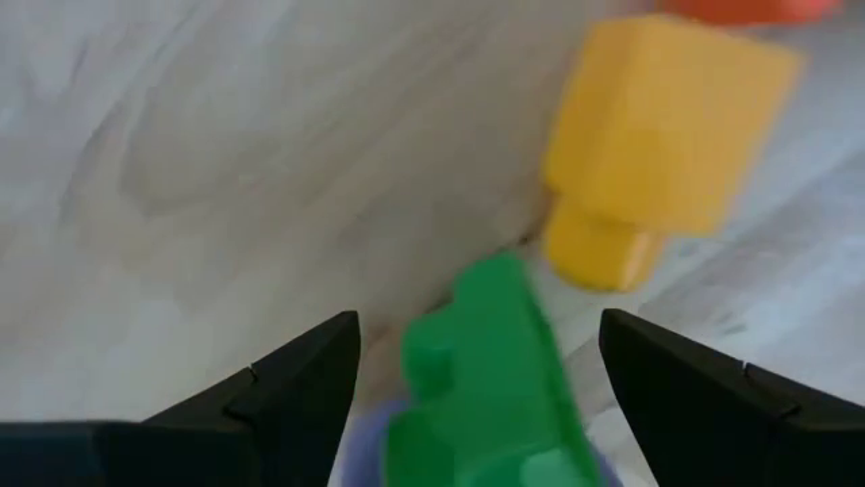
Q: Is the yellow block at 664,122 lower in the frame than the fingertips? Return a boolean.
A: False.
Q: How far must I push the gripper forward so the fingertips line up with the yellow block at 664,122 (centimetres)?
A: It's 0.6 cm.
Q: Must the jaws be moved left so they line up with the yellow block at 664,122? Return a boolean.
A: false
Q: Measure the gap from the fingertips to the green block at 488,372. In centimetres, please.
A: 1.2 cm.
